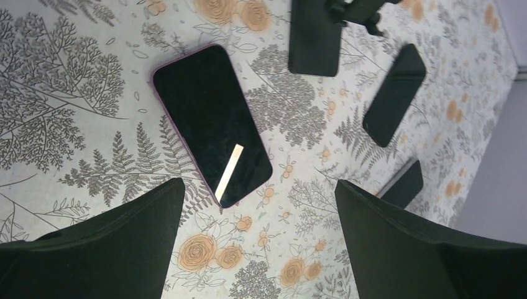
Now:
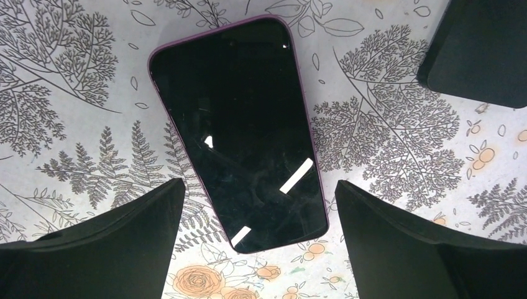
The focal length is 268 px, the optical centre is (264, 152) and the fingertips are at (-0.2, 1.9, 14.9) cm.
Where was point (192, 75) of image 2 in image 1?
[178, 82]
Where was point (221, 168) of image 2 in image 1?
[203, 140]
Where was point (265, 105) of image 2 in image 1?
[221, 94]
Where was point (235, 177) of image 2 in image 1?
[212, 145]
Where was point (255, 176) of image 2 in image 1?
[224, 142]
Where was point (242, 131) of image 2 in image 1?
[211, 112]
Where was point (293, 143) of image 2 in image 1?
[241, 114]
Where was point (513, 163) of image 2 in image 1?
[344, 108]
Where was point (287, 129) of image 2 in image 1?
[235, 106]
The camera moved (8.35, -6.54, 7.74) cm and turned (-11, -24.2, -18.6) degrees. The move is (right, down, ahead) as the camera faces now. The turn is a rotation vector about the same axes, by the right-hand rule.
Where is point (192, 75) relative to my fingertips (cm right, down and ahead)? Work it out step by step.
Match in image 1: (178, 82)
Lens distortion: small
Corrected for the turn = (178, 82) rotated by (11, 24.2, 18.6) degrees = (327, 19)
Disparity in x = 327 - 192 = 135 px
Pixels from centre = 327 - 264 = 63 px
Depth = (focal length * move right - pixels from centre * move ahead) / disparity = (268 * 8.35 - 63 * 7.74) / 135 = (2237.8 - 487.62) / 135 = 1750.18 / 135 = 13.0 cm
Right of the camera = (x - centre x) * depth / focal length = (192 - 264) * 13.0 / 268 = -3.5 cm
Down from the camera = (y - centre y) * depth / focal length = (75 - 152) * 13.0 / 268 = -3.7 cm
Offset = (right, down, depth) - fingertips = (-3.5, -3.7, 13.0) - (-0.2, 1.9, 14.9) = (-3.3, -5.6, -1.9) cm
Between the fingers? no
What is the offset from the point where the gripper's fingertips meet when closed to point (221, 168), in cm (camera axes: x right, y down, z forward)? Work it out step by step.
Match in image 1: (203, 140)
Lens distortion: small
Corrected for the turn = (203, 140) rotated by (11, 24.2, 18.6) degrees = (332, 87)
Disparity in x = 332 - 221 = 111 px
Pixels from centre = 332 - 264 = 68 px
Depth = (focal length * move right - pixels from centre * move ahead) / disparity = (268 * 8.35 - 68 * 7.74) / 111 = (2237.8 - 526.32) / 111 = 1711.48 / 111 = 15.4 cm
Right of the camera = (x - centre x) * depth / focal length = (221 - 264) * 15.4 / 268 = -2.5 cm
Down from the camera = (y - centre y) * depth / focal length = (168 - 152) * 15.4 / 268 = 0.9 cm
Offset = (right, down, depth) - fingertips = (-2.5, 0.9, 15.4) - (-0.2, 1.9, 14.9) = (-2.3, -1.0, 0.5) cm
Between the fingers? maybe
